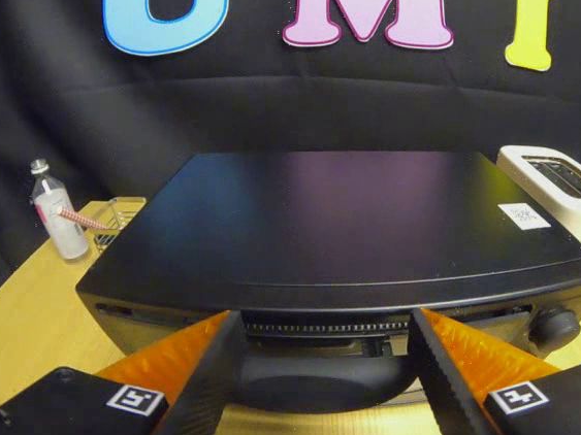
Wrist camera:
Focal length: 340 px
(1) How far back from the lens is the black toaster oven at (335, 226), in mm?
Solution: 218 mm
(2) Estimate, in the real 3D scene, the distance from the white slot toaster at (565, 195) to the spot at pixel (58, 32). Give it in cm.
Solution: 94.6 cm
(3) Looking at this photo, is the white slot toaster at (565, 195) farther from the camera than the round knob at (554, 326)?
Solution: yep
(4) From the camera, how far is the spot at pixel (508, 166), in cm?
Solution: 40.3 cm
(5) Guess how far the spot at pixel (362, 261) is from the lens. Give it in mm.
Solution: 185 mm
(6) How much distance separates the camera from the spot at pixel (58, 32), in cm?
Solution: 49.0 cm
